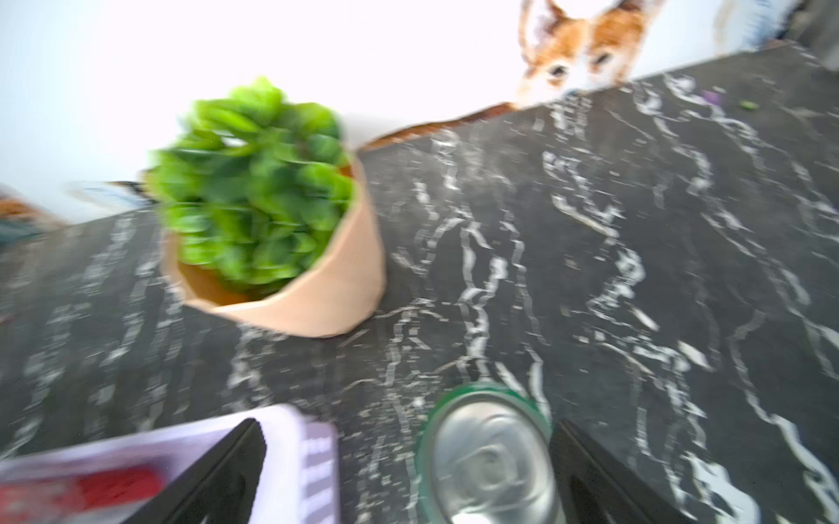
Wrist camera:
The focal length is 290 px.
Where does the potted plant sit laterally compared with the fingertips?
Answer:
0.078 metres to the left
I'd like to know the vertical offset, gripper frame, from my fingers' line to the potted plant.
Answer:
0.018 metres up
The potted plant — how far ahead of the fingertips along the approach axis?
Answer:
around 0.092 metres
